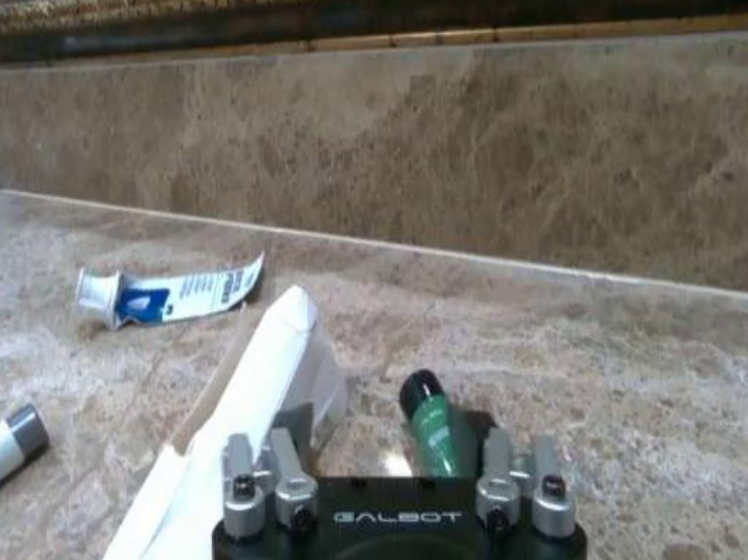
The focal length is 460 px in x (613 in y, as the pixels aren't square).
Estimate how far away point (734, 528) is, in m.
0.196
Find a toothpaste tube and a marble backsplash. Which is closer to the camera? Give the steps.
Toothpaste tube: at (118, 300), depth ≈ 36.8 cm
Marble backsplash: at (643, 155), depth ≈ 29.4 cm
Depths: 29.4 < 36.8
Closer: marble backsplash
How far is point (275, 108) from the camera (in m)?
0.405
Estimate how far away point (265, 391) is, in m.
0.223
